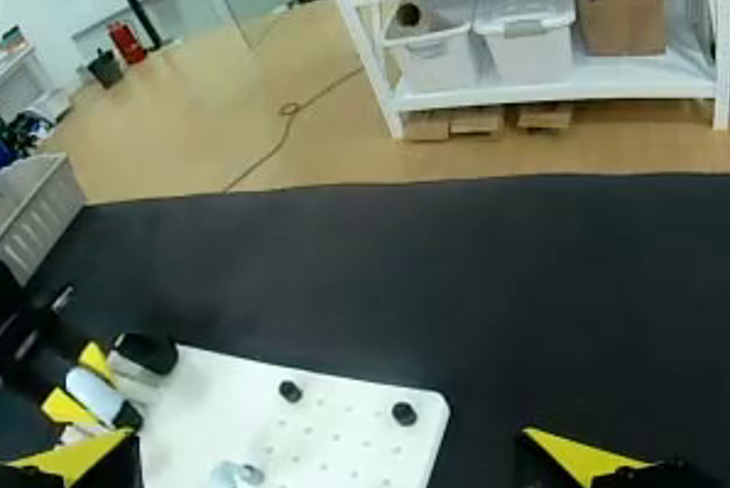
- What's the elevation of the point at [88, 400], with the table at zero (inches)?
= 2.2
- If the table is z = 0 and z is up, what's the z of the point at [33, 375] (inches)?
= 2.4
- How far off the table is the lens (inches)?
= 10.8
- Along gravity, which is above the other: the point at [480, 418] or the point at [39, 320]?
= point at [39, 320]
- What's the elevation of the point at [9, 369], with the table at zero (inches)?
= 3.1
